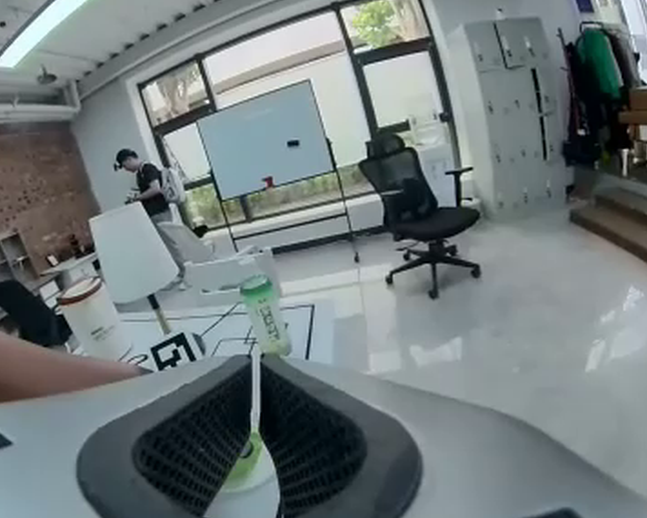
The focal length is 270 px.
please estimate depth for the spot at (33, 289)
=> 64.8 inches.
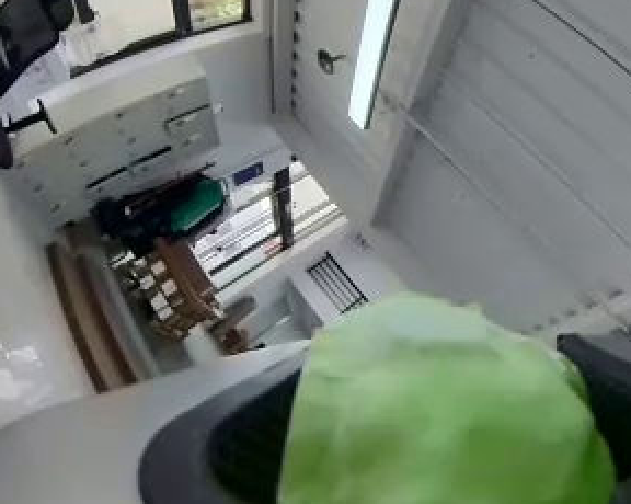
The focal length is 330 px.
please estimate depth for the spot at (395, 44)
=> 77.8 inches.
